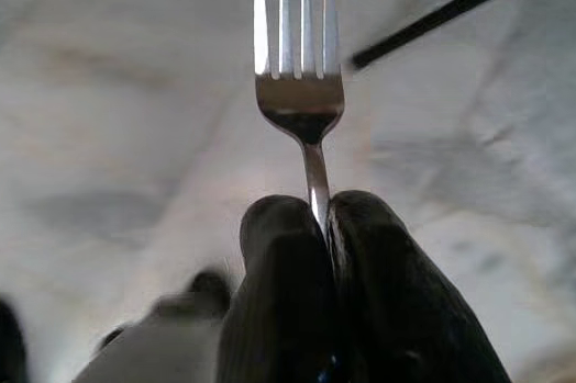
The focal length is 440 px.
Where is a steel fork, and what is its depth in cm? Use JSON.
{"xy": [299, 94], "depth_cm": 11.7}
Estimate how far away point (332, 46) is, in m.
0.118
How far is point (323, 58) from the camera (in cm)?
11.7
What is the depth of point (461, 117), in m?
0.673
